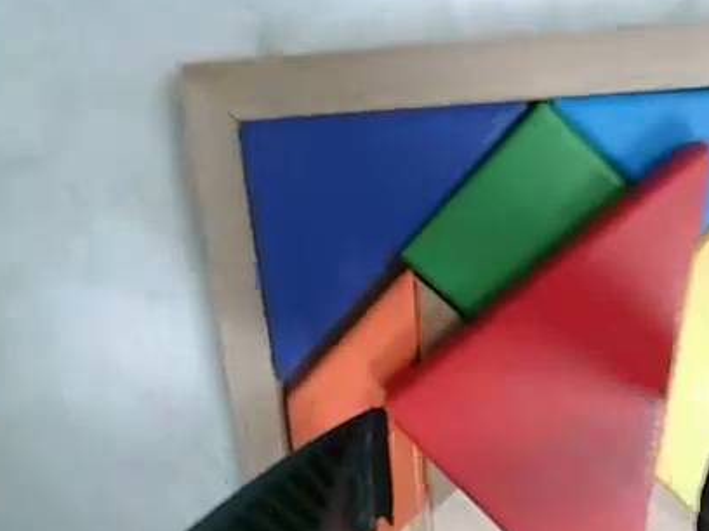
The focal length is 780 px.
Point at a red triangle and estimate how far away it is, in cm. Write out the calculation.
Pixel: (536, 408)
Edge pixels: (438, 352), (664, 393)
Apparent span = sqrt((664 - 438)^2 + (393 - 352)^2) = 230 px
Real span: about 4.1 cm
Distance from the camera = focal length * real span / apparent span = 780 * 4.1 / 230 = 13.9 cm
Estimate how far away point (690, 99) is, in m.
0.127
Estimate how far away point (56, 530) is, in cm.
17.0
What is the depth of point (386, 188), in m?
0.133
